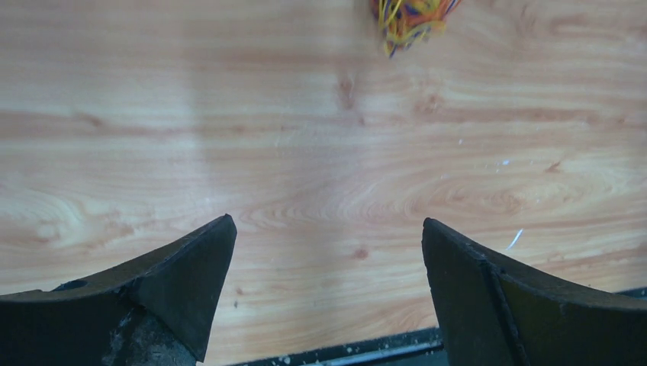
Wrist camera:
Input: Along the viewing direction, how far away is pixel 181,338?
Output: 9.7 centimeters
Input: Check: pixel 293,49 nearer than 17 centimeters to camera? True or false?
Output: false
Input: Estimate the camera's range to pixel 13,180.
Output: 25.6 centimeters
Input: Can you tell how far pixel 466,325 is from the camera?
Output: 10.1 centimeters
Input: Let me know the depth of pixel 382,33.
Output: 30.2 centimeters
